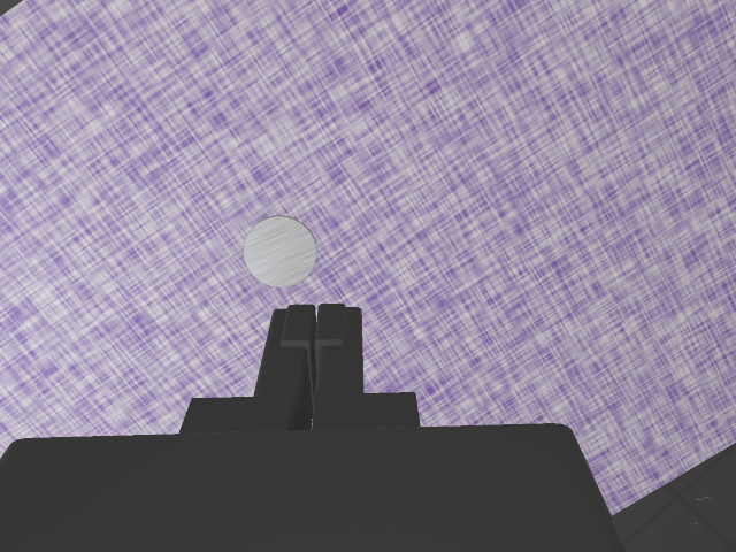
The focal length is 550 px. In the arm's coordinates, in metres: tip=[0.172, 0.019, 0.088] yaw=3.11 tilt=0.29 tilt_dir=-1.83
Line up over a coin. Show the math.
Coin: at (280, 251)
Going straight down, the gripper lands at: (319, 298)
Gap right in the picture ≈ -0.014 m
Gap up in the picture ≈ 0.019 m
Picture right, in the arm's axes = (cos(yaw), sin(yaw)) = (cos(3.11), sin(3.11)) = (-1.000, 0.032)
Picture up, in the arm's axes = (-sin(yaw), cos(yaw)) = (-0.032, -1.000)
Move = gap right × picture right + gap up × picture up = -0.014 × (-1.000, 0.032) + 0.019 × (-0.032, -1.000) = (0.013, -0.019) m
Goal = tip + move = (0.172, 0.019) + (0.013, -0.019) = (0.185, 0.000) m
Distance to move = √(0.013² + (-0.019)²) = 0.023 m
Lined up before the move (within 0.02 m)? 0.023 ≥ 0.02, so no
